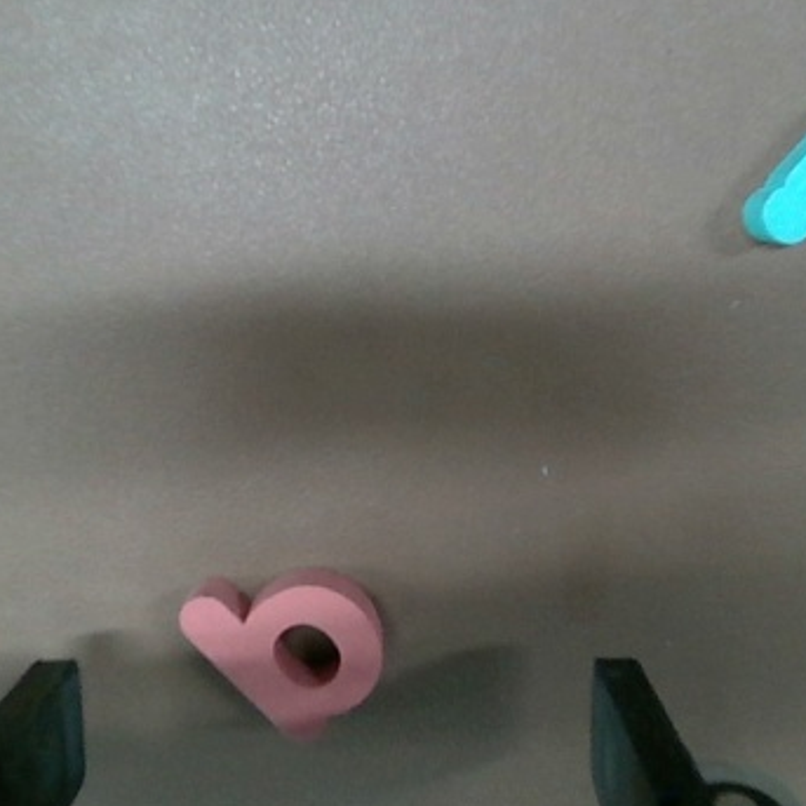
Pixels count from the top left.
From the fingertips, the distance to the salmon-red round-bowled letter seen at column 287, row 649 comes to 13 millimetres.
